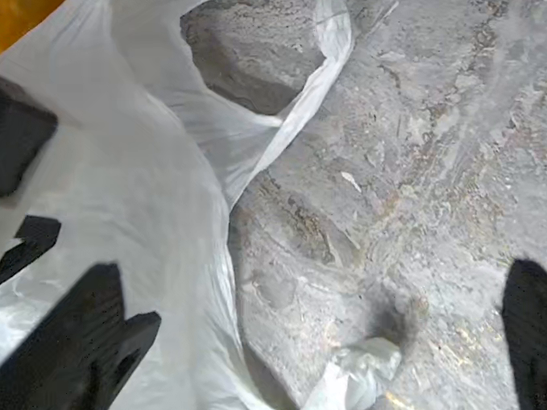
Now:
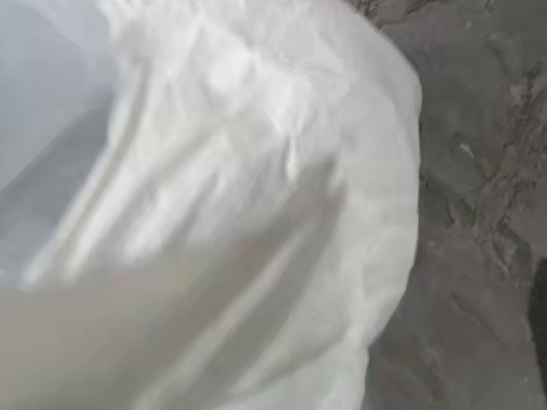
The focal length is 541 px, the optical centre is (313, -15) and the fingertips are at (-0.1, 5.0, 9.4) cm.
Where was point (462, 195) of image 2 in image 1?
[344, 231]
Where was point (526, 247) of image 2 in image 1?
[421, 298]
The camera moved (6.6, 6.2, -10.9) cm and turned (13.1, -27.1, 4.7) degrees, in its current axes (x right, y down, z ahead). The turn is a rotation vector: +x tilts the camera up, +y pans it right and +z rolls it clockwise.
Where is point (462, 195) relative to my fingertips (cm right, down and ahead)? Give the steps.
In image 1: (344, 231)
Lens distortion: small
Without the rotation = (344, 231) rotated by (-13.1, 27.1, -4.7) degrees = (699, 453)
Shift in y = 453 - 195 = 258 px
Pixels from centre = 453 - (-15) = 468 px
Depth = (focal length * move down - pixels from centre * move ahead) / shift = (541 * 6.2 - 468 * (-10.9)) / 258 = (3354.2 - (-5101.2)) / 258 = 8455.4 / 258 = 32.8 cm
Right of the camera: about 9.1 cm
Down from the camera: about 11.9 cm
From the fingertips = (right, down, depth) - fingertips = (9.1, 11.9, 32.8) - (-0.1, 5.0, 9.4) = (9.2, 6.9, 23.4) cm
Would the fingertips close on that exact spot? no
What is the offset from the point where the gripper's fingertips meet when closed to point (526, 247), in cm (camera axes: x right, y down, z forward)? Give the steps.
In image 1: (421, 298)
Lens distortion: small
Without the rotation = (421, 298) rotated by (-13.1, 27.1, -4.7) degrees = (864, 606)
Shift in y = 606 - 247 = 359 px
Pixels from centre = 606 - (-15) = 621 px
Depth = (focal length * move down - pixels from centre * move ahead) / shift = (541 * 6.2 - 621 * (-10.9)) / 359 = (3354.2 - (-6768.9)) / 359 = 10123.1 / 359 = 28.2 cm
Right of the camera: about 11.1 cm
Down from the camera: about 12.8 cm
From the fingertips = (right, down, depth) - fingertips = (11.1, 12.8, 28.2) - (-0.1, 5.0, 9.4) = (11.2, 7.8, 18.8) cm
Would the fingertips close on that exact spot? no
